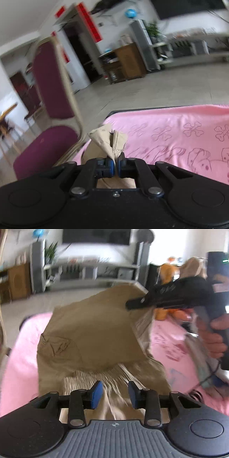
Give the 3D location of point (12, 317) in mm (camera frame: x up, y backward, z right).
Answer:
(358, -1281, -1286)

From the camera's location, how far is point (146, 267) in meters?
2.124

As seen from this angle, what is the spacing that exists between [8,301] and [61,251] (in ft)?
3.933

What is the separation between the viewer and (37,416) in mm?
58

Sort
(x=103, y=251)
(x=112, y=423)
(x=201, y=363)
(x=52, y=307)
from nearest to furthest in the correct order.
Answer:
1. (x=112, y=423)
2. (x=201, y=363)
3. (x=52, y=307)
4. (x=103, y=251)

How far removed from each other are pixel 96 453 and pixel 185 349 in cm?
45.8

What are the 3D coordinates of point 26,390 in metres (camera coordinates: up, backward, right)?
(-0.102, -0.236, -0.200)

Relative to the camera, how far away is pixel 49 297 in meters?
1.732

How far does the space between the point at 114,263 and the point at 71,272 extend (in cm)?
75.5

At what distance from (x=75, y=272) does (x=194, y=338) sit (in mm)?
2202

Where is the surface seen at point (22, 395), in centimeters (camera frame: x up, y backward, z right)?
(-11.1, -22.2, -20.6)

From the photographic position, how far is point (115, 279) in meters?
2.094

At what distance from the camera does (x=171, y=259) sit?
2.218 m

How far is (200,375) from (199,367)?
2.5 centimetres

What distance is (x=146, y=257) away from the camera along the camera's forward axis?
200.8 cm

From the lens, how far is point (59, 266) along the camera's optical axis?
1811mm

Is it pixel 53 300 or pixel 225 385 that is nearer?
pixel 225 385

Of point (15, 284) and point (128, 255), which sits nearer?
point (15, 284)

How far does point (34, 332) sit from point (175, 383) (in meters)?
0.475

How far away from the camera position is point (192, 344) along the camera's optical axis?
39.5 centimetres

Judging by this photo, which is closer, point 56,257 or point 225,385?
point 225,385

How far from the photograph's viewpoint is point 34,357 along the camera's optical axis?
12.44 inches

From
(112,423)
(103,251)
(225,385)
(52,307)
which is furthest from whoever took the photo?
(103,251)
